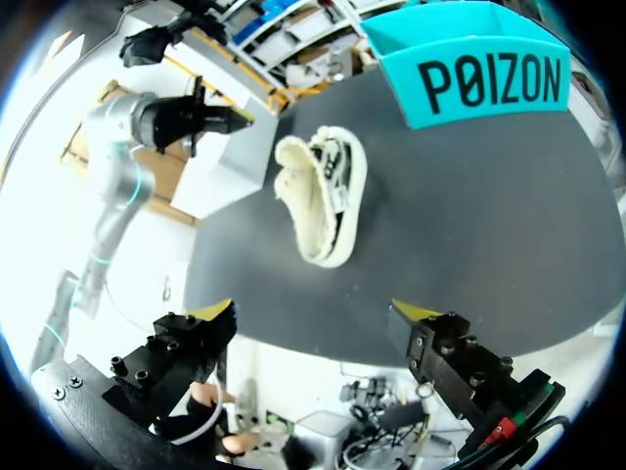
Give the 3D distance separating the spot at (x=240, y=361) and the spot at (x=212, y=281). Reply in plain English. That's roughly 1208 mm.
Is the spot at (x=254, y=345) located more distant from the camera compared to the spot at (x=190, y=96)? Yes
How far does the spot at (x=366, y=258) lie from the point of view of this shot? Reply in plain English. I'd estimate 294 mm.
